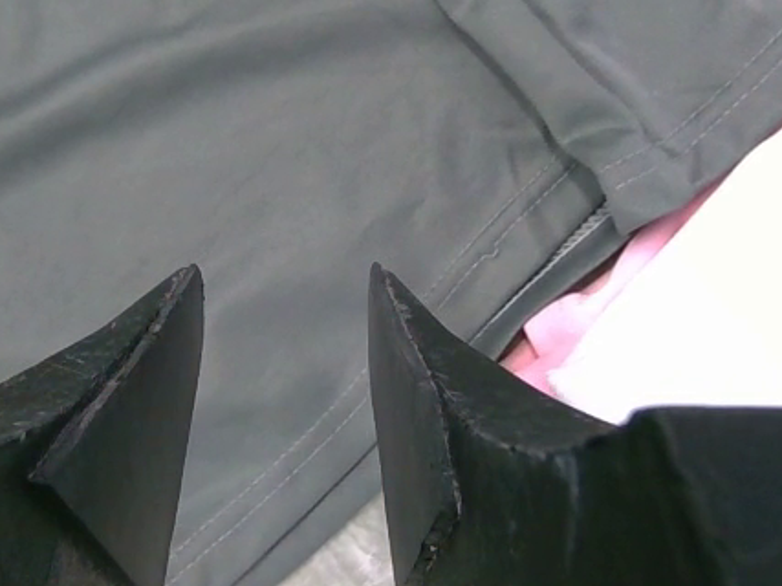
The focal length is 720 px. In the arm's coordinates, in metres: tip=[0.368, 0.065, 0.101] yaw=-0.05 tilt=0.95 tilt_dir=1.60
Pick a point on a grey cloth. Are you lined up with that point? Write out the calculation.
Grey cloth: pixel (66, 32)
Where the gripper would land if lowered vertically: (324, 273)
Error right in the picture ~ -0.091 m
Error up in the picture ~ 0.084 m
Picture right, in the arm's axes = (cos(yaw), sin(yaw)) = (cos(-0.05), sin(-0.05)) = (0.999, -0.050)
Picture up, in the arm's axes = (-sin(yaw), cos(yaw)) = (0.050, 0.999)
Move = error right * picture right + error up * picture up = -0.091 * (0.999, -0.050) + 0.084 * (0.050, 0.999) = (-0.087, 0.088) m
Target = tip + move = (0.368, 0.065) + (-0.087, 0.088) = (0.281, 0.153) m
Distance to move = sqrt((-0.087)**2 + 0.088**2) = 0.124 m
Lined up (within 0.02 m)? 0.124 >= 0.02, so no
